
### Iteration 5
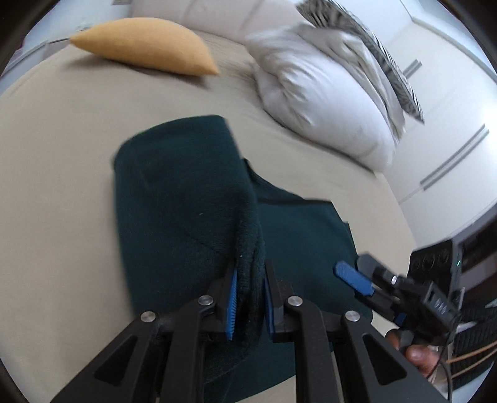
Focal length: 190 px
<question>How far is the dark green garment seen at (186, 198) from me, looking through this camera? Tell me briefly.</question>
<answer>I'd say 142 mm.</answer>
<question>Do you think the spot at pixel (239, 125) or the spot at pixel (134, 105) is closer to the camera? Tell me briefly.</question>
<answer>The nearer one is the spot at pixel (134, 105).</answer>
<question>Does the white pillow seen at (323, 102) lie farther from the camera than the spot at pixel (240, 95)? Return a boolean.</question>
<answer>False</answer>
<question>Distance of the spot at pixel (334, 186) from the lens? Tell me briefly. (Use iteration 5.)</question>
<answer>About 424 mm from the camera.</answer>
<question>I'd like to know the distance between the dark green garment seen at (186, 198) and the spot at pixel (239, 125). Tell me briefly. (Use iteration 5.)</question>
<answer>The distance is about 274 mm.</answer>

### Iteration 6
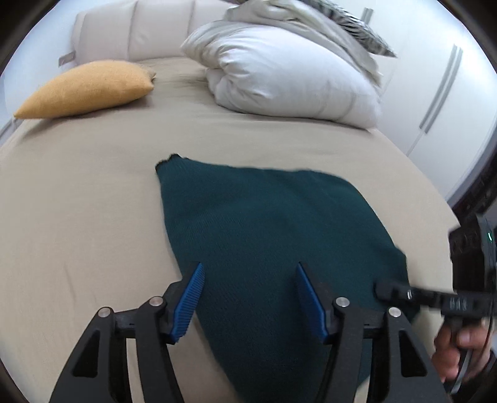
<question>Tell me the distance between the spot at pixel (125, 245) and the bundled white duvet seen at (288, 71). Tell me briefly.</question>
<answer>414 mm</answer>
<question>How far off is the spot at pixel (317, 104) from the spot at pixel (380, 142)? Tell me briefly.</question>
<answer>Approximately 406 mm.</answer>
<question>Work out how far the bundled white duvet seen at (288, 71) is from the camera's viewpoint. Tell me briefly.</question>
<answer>311 mm or so.</answer>

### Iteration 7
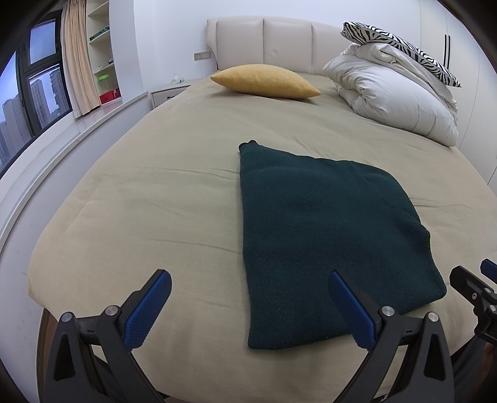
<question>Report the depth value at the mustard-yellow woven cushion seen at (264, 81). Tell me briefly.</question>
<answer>591 mm.</answer>
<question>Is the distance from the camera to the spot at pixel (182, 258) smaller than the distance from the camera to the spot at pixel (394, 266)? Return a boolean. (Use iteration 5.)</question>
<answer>True</answer>
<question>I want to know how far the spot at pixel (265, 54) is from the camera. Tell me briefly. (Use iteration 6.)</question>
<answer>The depth is 287 mm.</answer>
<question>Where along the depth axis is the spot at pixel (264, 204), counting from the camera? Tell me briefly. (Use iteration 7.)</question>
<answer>Estimated at 223 mm.</answer>
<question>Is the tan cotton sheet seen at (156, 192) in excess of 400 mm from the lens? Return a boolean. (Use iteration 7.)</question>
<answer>False</answer>
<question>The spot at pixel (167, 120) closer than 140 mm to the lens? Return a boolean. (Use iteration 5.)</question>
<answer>False</answer>
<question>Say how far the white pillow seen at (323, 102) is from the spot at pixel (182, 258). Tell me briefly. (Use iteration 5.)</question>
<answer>I get 436 mm.</answer>
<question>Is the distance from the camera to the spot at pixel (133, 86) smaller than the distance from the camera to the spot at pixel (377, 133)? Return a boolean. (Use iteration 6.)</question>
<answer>True</answer>
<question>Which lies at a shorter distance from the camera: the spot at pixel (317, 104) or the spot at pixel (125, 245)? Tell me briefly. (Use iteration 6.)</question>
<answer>the spot at pixel (125, 245)</answer>
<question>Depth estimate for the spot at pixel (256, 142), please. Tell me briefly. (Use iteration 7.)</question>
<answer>I'd estimate 325 mm.</answer>
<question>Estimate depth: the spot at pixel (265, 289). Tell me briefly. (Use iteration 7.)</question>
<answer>Close to 157 mm.</answer>
